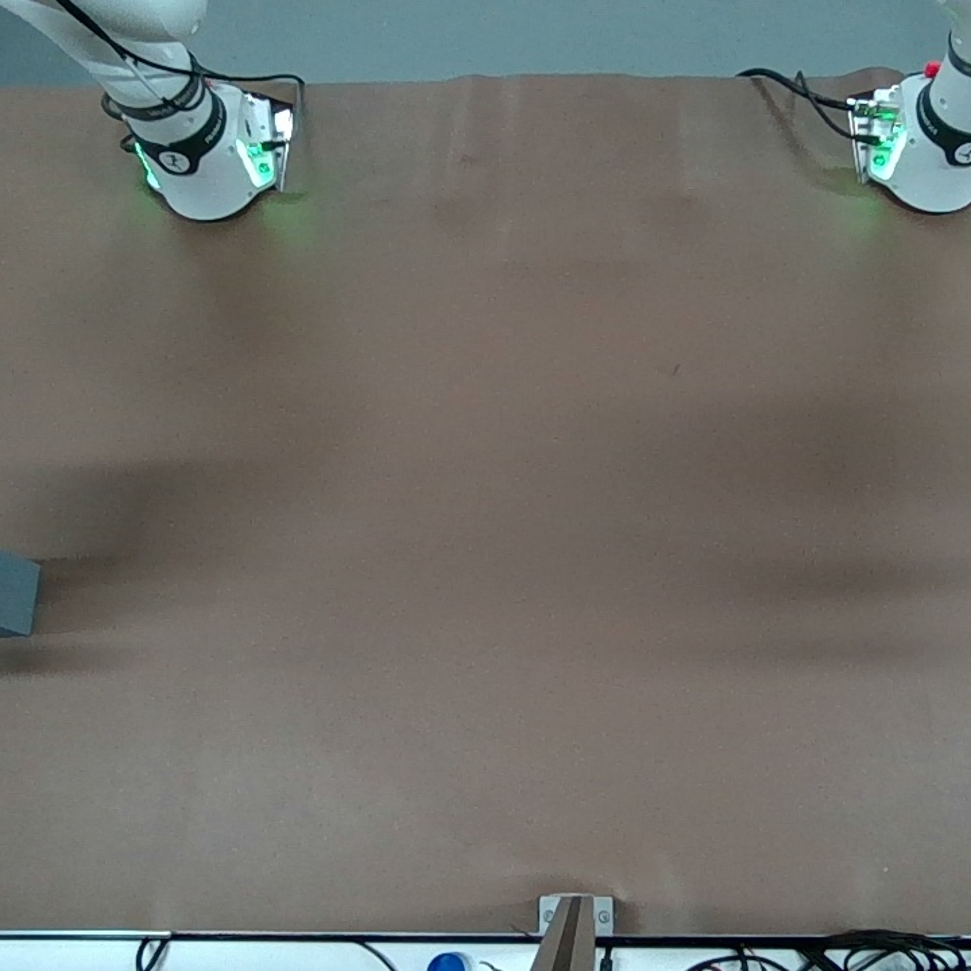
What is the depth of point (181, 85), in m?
1.101
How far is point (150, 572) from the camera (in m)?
1.115
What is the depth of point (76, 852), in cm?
99.6
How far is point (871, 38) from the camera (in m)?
2.469
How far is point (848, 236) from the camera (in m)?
1.264
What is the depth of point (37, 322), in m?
1.241
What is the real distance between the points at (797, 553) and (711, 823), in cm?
33.6
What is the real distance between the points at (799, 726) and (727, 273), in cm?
62.1
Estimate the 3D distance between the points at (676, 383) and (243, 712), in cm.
67.8
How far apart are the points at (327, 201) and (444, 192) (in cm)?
17.4
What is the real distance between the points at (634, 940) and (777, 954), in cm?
16.0
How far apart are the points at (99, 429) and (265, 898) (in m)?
0.641
